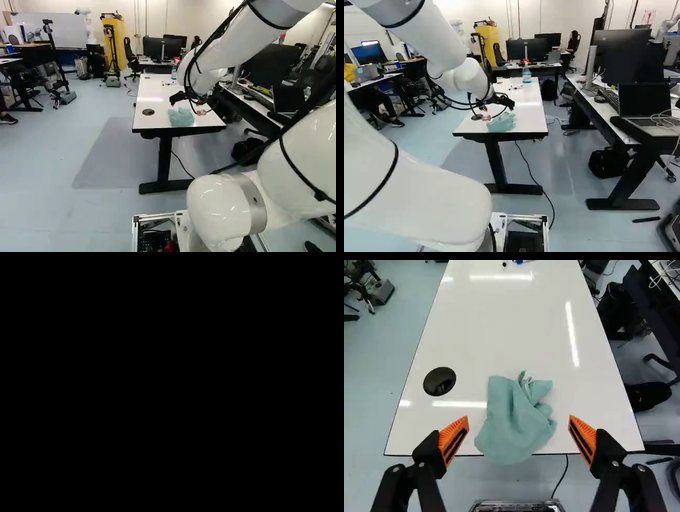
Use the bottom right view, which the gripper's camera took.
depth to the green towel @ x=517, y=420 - 26.1 centimeters.
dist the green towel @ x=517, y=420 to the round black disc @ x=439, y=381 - 24.4 centimeters.
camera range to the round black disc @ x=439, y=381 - 34.0 centimeters.
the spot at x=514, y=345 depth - 38.5 centimeters.
